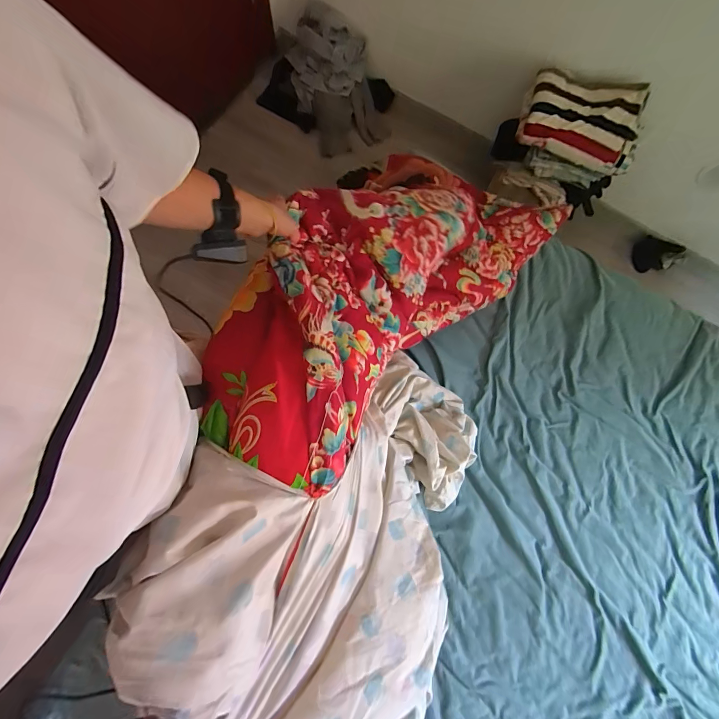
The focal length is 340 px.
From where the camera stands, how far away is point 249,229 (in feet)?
1.576

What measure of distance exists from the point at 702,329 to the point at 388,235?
897mm

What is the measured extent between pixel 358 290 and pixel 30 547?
19.74 inches

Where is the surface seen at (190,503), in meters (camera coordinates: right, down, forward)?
(-0.195, 0.167, 0.390)

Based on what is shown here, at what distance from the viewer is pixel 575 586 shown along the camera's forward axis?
2.385 ft

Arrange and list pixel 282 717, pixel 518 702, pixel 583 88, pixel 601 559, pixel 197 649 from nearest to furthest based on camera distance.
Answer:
pixel 197 649, pixel 282 717, pixel 518 702, pixel 601 559, pixel 583 88

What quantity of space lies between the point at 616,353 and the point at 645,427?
18.6 centimetres

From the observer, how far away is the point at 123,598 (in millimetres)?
372

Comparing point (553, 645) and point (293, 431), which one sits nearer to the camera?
point (293, 431)

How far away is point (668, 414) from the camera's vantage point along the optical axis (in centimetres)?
82.3

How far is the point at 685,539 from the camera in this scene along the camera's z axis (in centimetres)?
76.4

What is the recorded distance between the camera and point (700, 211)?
3.877 ft

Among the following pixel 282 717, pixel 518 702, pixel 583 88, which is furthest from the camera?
pixel 583 88

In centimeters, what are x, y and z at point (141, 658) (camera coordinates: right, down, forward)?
(-22.5, 30.8, 34.8)

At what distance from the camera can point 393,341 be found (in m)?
0.617

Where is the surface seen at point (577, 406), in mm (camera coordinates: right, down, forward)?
(531, 114, 822)

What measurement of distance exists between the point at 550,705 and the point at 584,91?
5.201 ft

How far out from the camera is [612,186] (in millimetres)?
1262

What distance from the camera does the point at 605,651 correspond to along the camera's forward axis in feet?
2.295

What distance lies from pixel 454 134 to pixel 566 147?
0.518 metres

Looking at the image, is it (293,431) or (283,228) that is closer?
(293,431)

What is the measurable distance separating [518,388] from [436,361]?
20.7cm

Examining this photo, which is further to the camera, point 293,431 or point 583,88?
point 583,88
